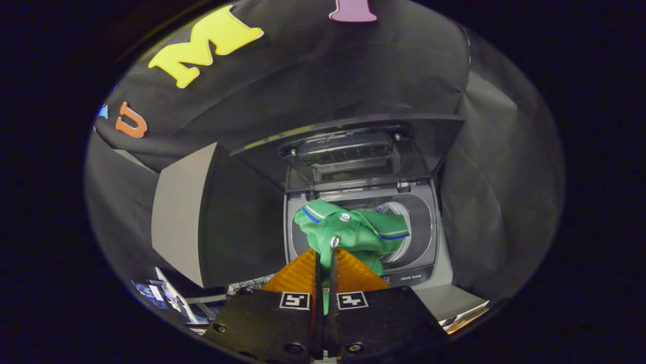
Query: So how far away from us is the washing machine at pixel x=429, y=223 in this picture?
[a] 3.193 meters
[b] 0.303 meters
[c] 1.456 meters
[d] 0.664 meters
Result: b
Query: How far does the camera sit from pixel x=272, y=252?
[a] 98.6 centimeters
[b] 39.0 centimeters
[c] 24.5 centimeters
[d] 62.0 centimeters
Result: b
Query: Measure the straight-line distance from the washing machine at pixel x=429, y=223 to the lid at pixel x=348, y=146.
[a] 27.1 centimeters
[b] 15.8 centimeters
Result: a
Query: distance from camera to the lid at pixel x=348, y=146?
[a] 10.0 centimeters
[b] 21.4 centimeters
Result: b
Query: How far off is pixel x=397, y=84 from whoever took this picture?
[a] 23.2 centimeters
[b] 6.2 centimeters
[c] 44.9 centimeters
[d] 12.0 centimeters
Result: c
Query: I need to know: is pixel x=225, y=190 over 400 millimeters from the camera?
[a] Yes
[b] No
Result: b
